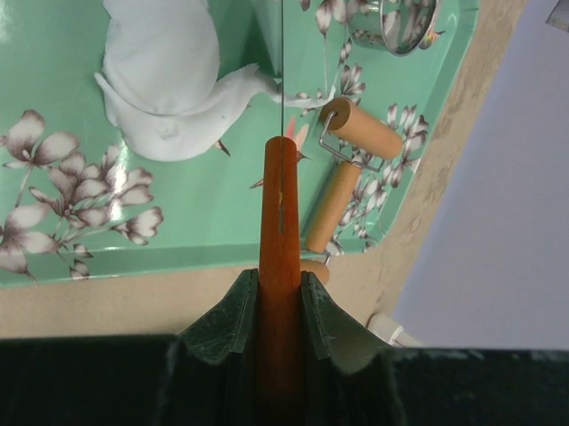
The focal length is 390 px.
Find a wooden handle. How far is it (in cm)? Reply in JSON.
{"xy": [347, 173], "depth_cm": 37.0}
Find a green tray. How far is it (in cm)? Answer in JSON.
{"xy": [4, 48], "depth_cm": 17.9}
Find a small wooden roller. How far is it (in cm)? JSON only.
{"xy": [355, 127], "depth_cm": 33.6}
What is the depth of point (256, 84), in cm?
28.2
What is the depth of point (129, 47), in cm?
21.1
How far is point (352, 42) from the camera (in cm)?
33.1
